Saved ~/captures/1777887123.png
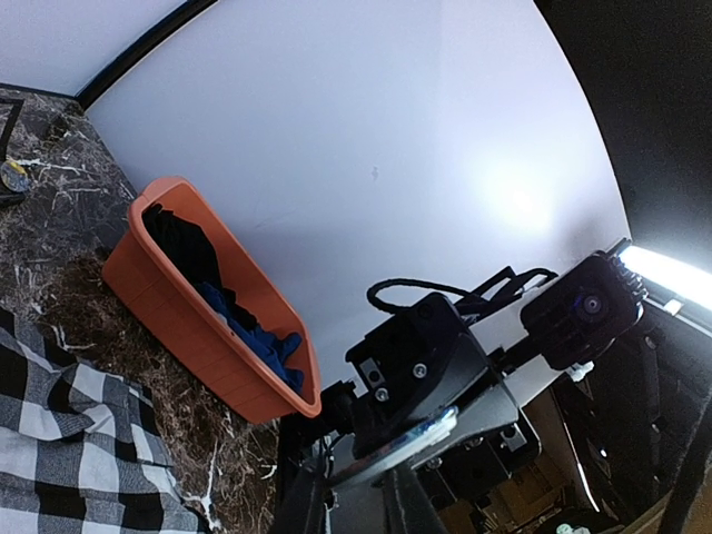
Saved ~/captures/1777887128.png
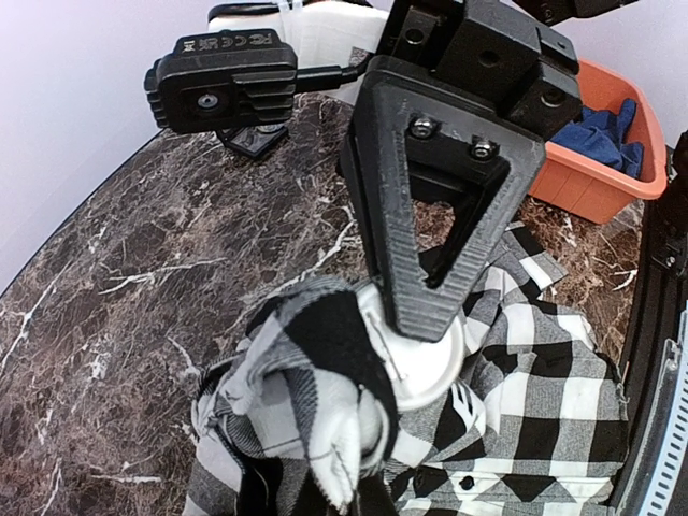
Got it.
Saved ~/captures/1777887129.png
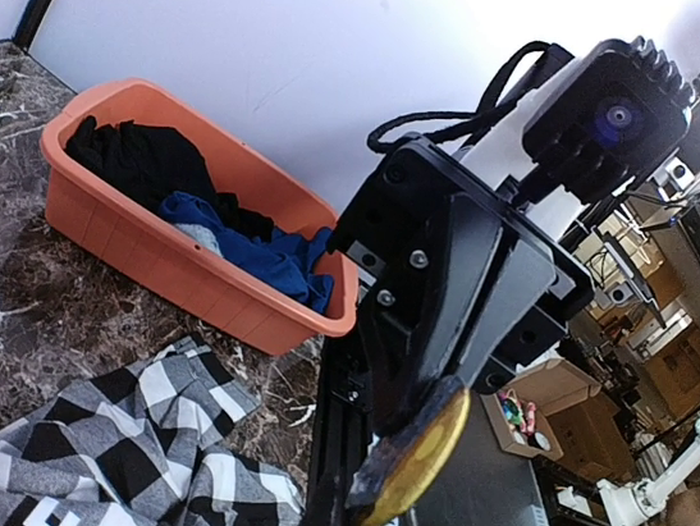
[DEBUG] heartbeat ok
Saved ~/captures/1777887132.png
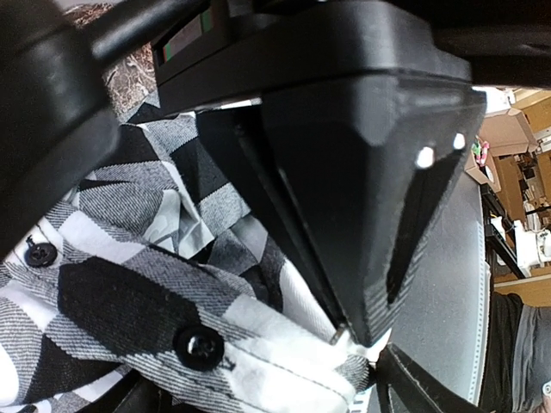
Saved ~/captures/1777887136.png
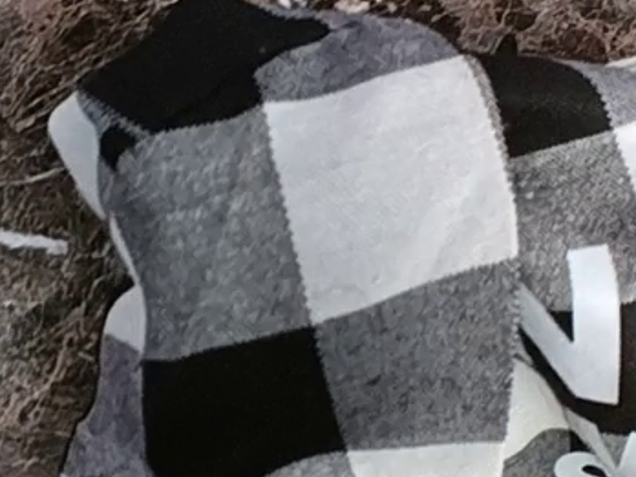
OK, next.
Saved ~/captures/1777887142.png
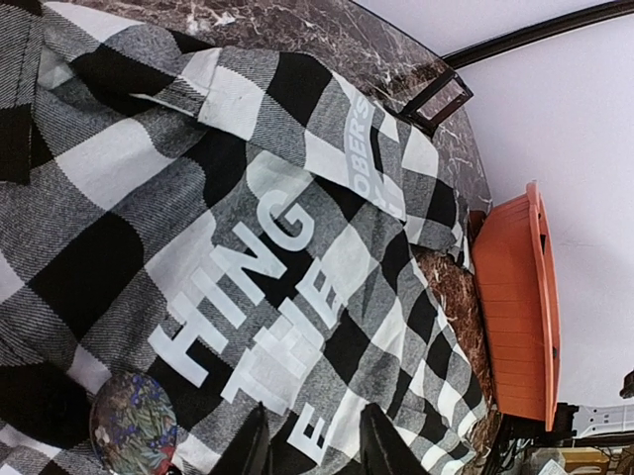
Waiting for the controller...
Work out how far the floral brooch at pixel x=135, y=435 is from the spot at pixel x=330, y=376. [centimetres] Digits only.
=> 11.5
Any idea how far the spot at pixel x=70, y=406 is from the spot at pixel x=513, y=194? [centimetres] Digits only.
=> 79.8
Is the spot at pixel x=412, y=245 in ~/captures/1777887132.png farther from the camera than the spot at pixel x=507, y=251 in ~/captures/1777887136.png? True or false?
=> false
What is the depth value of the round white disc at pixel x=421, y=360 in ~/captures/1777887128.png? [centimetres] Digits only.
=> 10.3
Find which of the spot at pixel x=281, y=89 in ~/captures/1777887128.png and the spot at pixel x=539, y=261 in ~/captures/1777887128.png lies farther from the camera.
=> spot at pixel x=539, y=261 in ~/captures/1777887128.png
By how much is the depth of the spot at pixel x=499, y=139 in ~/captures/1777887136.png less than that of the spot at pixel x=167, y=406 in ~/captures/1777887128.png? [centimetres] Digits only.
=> 20.1
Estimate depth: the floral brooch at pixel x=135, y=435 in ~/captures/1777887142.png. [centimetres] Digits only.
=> 9.7
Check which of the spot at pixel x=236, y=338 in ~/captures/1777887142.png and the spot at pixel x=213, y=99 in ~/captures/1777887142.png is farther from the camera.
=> spot at pixel x=236, y=338 in ~/captures/1777887142.png
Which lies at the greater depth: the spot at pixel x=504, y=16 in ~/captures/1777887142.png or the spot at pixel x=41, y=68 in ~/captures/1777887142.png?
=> spot at pixel x=504, y=16 in ~/captures/1777887142.png
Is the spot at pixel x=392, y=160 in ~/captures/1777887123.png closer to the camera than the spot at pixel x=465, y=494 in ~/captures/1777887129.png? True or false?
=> false
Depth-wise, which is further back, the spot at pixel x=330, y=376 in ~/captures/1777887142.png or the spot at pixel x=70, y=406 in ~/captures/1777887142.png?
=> spot at pixel x=330, y=376 in ~/captures/1777887142.png
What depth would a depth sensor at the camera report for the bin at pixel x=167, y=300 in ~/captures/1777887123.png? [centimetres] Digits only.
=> 41.1
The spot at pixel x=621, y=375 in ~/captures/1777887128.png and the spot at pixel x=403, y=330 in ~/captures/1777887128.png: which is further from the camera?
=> spot at pixel x=621, y=375 in ~/captures/1777887128.png
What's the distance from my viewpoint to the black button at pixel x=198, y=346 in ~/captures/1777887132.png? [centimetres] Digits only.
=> 6.7
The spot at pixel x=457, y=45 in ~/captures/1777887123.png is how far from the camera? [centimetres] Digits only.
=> 68.1
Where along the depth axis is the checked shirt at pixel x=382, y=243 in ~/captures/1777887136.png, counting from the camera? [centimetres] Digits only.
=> 10.7
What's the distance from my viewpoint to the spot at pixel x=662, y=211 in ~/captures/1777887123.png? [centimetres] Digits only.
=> 206.4
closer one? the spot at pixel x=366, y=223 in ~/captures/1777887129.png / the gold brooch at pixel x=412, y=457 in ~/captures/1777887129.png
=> gold brooch at pixel x=412, y=457 in ~/captures/1777887129.png
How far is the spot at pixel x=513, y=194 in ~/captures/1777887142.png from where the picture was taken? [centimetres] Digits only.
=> 65.7
